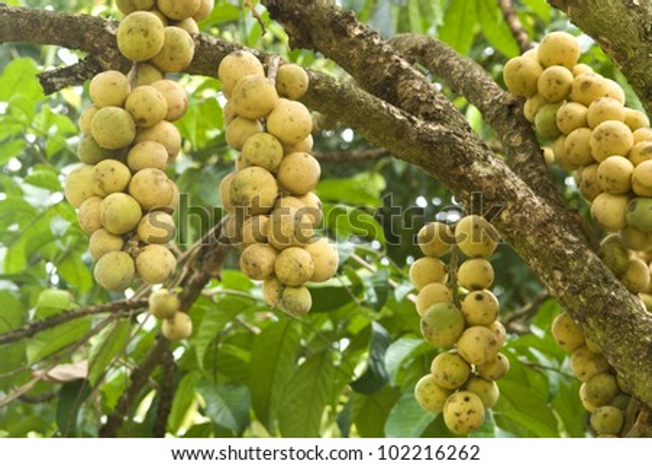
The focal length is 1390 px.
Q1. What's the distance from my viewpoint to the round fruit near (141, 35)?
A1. 39.2 inches

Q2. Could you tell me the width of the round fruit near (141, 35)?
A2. 1.4 inches

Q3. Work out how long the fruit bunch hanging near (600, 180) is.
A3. 12.9 inches

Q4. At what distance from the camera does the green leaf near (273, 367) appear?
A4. 60.6 inches

